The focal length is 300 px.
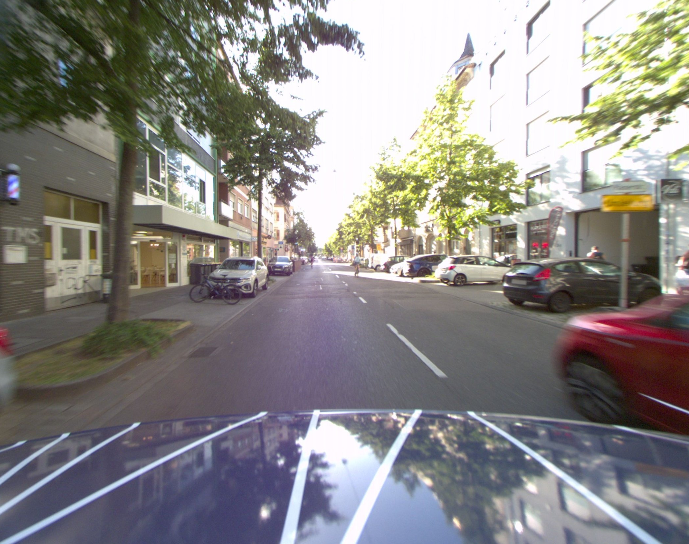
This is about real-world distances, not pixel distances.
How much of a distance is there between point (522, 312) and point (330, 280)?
40.3 ft

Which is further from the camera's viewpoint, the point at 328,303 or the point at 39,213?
the point at 328,303

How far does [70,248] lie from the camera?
28.4ft

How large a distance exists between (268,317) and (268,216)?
33.7 meters

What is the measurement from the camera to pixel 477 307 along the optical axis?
10.4 m

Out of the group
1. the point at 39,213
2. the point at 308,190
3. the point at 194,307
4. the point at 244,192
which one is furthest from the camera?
the point at 244,192

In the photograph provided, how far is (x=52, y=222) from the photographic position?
23.0ft

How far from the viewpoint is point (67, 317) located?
22.9 feet

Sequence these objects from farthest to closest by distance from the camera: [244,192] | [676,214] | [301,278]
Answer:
1. [244,192]
2. [301,278]
3. [676,214]

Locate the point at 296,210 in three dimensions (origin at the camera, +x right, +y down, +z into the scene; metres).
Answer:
(-11.21, -13.90, 66.57)

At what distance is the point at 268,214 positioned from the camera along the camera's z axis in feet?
131

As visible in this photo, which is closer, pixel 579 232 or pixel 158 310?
pixel 158 310

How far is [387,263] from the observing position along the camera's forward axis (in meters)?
27.0

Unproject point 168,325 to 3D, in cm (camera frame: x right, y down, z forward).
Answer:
(-426, 128, 688)

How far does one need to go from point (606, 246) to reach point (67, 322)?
72.3 ft

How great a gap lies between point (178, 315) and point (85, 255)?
3.43m

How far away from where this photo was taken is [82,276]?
318 inches

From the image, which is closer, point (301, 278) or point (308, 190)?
point (308, 190)

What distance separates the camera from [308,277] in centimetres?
2349

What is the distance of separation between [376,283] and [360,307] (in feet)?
28.5

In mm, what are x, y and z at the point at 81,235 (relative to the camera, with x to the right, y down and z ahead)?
(-7623, -1049, 7934)

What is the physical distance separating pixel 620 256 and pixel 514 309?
36.2ft

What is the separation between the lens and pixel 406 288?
15458 millimetres
